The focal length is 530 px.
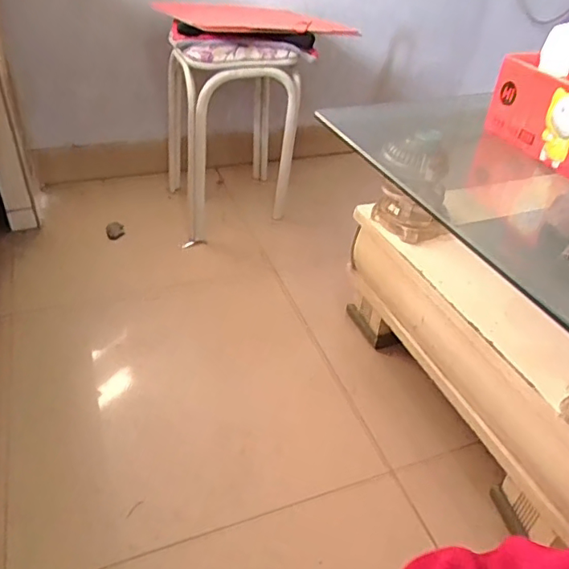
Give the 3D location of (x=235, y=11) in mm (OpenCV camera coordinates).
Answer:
(-122, -685, 1331)

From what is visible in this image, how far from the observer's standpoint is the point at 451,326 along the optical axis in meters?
0.823

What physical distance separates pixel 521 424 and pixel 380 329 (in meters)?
0.374

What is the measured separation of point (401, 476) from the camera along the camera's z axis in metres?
0.872

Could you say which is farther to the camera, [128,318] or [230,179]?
[230,179]

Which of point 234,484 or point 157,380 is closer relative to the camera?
point 234,484

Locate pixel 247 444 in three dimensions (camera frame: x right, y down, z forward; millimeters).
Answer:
(-62, 265, 881)

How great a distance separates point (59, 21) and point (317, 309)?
3.050ft

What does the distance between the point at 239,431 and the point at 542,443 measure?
0.465 m

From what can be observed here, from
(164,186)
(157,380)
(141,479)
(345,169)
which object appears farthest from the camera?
(164,186)

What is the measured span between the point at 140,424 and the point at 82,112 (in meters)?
0.996

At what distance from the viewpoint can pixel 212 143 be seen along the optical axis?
156.0 centimetres

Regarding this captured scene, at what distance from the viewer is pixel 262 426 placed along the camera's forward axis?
91.8 centimetres

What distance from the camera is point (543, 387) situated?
0.700m

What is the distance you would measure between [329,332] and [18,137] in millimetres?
843

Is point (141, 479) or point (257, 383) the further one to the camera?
point (257, 383)

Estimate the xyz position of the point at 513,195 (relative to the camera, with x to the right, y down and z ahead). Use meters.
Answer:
(0.390, -0.151, 0.899)

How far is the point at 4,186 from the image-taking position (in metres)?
1.261

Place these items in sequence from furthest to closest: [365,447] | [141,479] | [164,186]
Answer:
[164,186] > [365,447] > [141,479]

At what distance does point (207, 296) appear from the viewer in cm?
121.7

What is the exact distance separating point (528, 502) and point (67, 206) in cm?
124.8

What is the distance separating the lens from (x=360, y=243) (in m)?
1.023

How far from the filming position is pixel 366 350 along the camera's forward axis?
1107 mm
